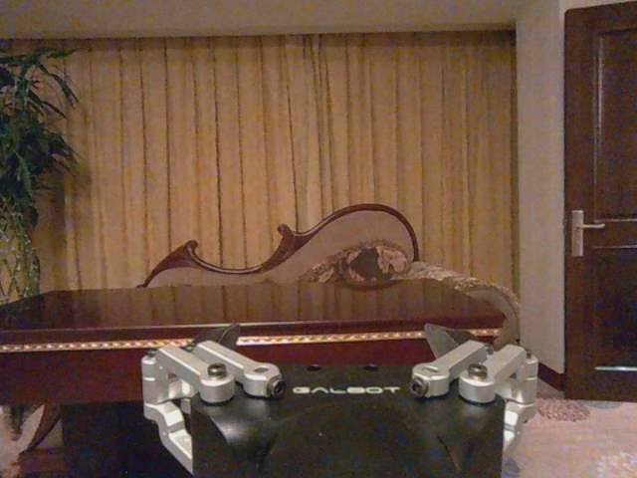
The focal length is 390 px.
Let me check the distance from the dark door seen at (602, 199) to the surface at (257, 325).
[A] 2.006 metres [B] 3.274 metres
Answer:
A
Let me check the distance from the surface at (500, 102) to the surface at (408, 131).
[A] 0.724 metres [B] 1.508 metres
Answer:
A
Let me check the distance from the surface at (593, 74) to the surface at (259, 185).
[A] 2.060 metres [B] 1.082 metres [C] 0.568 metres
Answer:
A
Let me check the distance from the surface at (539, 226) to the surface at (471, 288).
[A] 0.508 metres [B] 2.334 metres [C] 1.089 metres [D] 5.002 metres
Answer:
C
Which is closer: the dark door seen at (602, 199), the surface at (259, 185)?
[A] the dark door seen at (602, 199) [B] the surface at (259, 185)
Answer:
A
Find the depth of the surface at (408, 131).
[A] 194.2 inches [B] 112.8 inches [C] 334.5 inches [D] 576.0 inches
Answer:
B
